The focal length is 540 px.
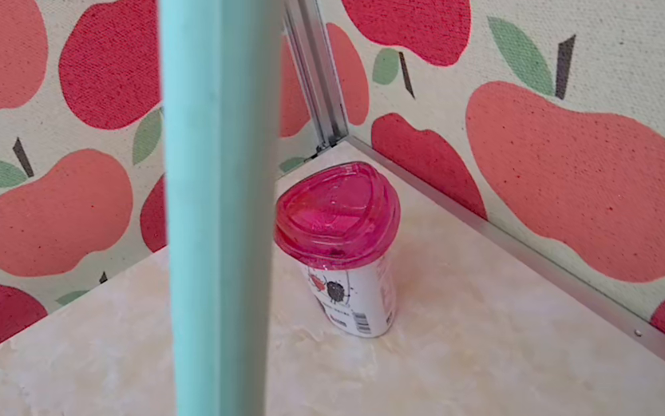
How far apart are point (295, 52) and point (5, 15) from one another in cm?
33.0

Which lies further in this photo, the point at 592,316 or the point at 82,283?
the point at 82,283

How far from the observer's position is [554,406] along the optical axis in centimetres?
38.4

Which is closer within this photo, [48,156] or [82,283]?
[48,156]

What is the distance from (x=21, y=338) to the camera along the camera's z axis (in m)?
0.541

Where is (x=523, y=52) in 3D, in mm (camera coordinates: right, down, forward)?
(126, -102, 415)

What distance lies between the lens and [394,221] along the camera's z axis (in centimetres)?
39.7

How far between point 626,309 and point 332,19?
376 mm

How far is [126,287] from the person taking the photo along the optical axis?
22.28 inches

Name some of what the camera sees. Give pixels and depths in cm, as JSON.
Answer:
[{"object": "held handle", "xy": [218, 160], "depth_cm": 5.0}]

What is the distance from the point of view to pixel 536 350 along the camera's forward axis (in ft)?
1.364

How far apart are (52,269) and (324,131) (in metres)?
0.387

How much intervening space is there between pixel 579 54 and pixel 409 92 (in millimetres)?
194

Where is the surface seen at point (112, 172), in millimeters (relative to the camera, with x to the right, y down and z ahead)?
(-267, -40, 605)

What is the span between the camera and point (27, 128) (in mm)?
529

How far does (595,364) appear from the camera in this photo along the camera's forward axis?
400 mm

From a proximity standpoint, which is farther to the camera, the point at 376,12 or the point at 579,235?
the point at 376,12

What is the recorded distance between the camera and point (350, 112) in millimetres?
685
